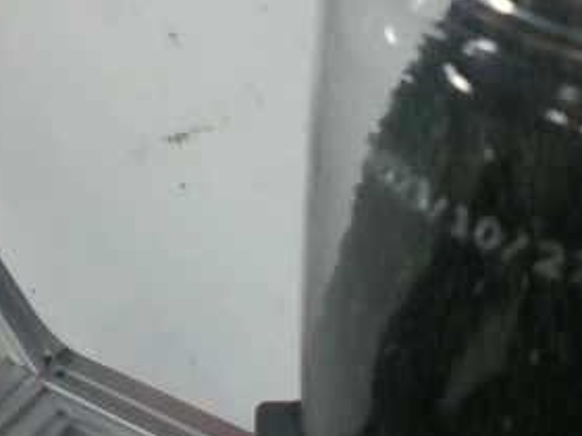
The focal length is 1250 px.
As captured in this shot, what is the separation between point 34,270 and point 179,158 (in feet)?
0.85

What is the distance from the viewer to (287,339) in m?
0.57

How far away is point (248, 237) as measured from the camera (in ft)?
1.74

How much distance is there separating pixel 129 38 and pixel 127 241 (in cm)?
16.2

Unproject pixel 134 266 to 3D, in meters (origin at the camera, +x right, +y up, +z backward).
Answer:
(-0.080, -0.025, -0.641)

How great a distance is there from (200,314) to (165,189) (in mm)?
93

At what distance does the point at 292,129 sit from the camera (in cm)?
45.1

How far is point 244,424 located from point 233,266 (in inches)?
6.14

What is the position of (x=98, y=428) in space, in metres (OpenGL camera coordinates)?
(-0.159, -0.175, -1.035)

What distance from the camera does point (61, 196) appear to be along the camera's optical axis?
64.6 cm

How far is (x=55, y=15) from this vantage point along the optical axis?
1.696ft

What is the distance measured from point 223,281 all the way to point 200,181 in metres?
0.07

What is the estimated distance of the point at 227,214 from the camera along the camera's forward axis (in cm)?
53.0

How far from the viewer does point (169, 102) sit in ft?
1.64

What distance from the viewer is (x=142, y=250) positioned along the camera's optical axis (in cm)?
61.8

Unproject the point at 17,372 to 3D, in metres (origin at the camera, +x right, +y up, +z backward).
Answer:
(-0.235, -0.134, -1.077)

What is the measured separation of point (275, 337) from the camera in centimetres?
57.9
